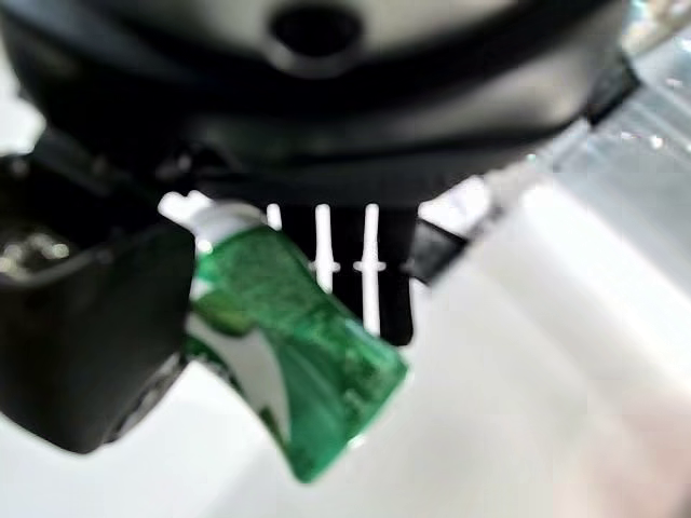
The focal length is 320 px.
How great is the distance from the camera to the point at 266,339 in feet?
0.248

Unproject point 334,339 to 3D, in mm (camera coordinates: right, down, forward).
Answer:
(-3, 17, 78)

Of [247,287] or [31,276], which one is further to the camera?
[247,287]

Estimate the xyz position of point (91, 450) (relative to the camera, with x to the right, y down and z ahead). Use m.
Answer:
(-0.050, 0.035, 0.064)

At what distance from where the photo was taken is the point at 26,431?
58 millimetres

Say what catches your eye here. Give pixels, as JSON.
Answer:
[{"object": "green bottle", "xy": [293, 345]}]

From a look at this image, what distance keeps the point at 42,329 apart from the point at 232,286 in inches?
1.44

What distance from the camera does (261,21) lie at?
4.0 centimetres

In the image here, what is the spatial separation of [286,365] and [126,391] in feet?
0.102

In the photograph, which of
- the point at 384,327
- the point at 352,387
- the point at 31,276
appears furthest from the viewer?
the point at 384,327

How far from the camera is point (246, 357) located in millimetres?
76

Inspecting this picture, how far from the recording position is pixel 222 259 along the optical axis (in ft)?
0.267

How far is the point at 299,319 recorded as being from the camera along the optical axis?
7.8cm

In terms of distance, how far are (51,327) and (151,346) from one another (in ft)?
0.061

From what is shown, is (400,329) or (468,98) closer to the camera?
(468,98)

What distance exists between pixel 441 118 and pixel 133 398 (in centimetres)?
7.7

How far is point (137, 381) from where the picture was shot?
6.4 cm

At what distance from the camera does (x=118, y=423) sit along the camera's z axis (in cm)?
6.6
